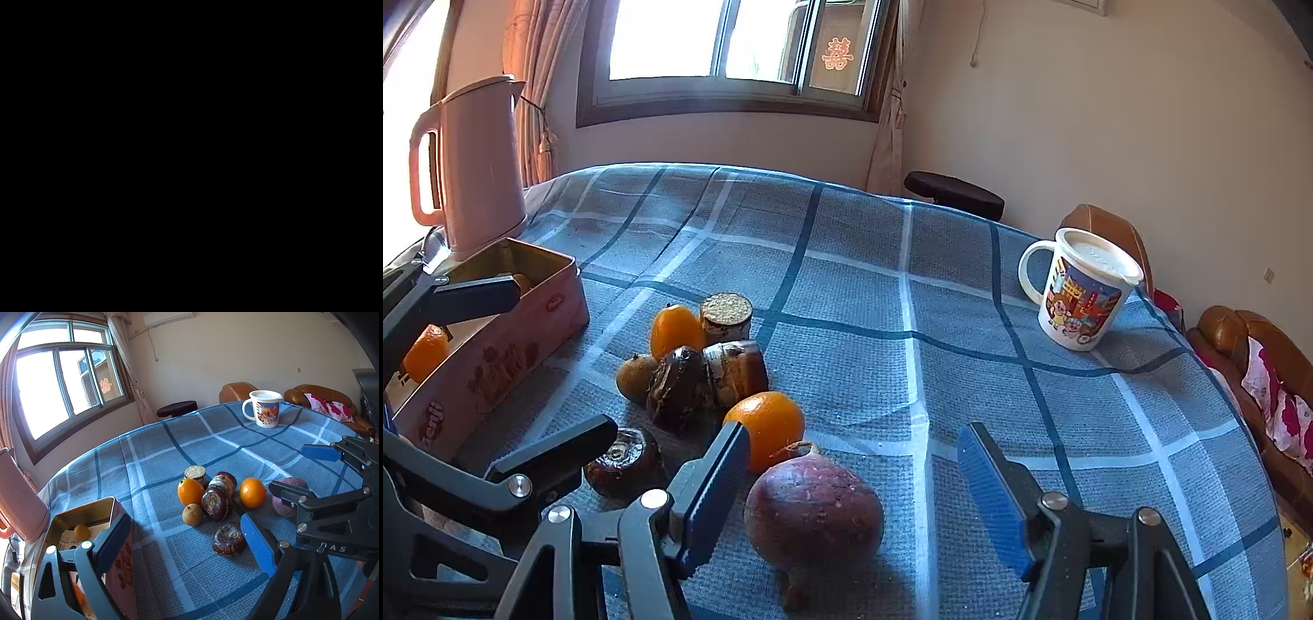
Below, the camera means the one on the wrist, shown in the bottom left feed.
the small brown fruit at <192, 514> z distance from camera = 16 cm
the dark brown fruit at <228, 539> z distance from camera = 12 cm
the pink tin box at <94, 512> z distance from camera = 18 cm
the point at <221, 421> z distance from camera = 39 cm
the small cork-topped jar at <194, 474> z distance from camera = 21 cm
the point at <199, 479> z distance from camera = 20 cm
